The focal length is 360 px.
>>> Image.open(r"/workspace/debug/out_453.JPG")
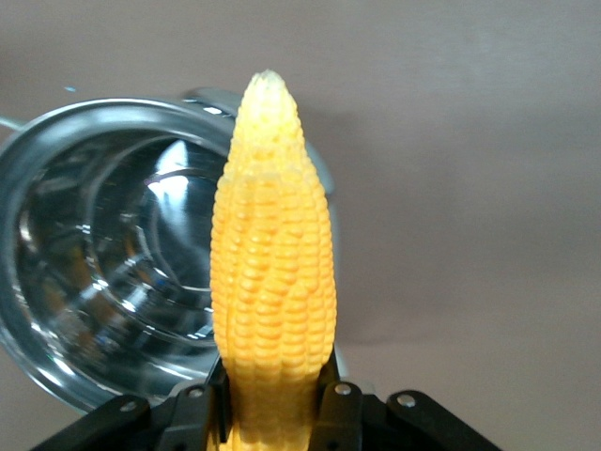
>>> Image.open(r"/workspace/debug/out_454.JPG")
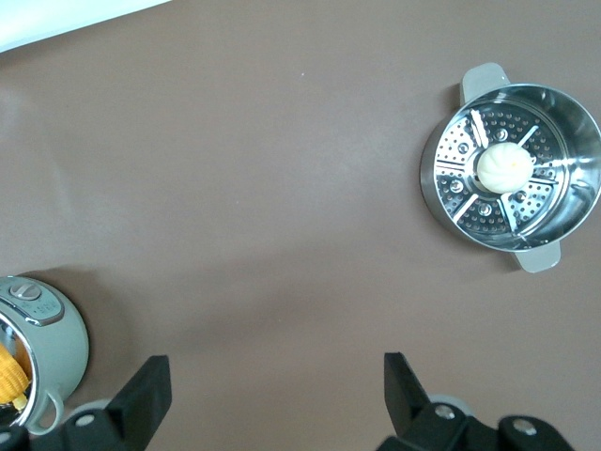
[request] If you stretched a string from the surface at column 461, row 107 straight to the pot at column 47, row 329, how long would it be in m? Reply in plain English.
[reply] I'd say 0.687 m.
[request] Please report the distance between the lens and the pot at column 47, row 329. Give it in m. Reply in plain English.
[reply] The camera is 0.541 m from the pot at column 47, row 329.
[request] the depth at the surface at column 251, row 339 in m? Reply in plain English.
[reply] 0.628 m, roughly.
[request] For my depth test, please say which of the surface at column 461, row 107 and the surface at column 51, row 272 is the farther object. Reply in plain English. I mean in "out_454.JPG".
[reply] The more distant is the surface at column 51, row 272.
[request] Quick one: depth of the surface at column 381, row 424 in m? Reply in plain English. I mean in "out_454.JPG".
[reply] Close to 0.625 m.
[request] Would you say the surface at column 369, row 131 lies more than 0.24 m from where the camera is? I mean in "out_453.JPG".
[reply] yes
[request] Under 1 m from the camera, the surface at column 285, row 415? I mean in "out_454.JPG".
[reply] yes
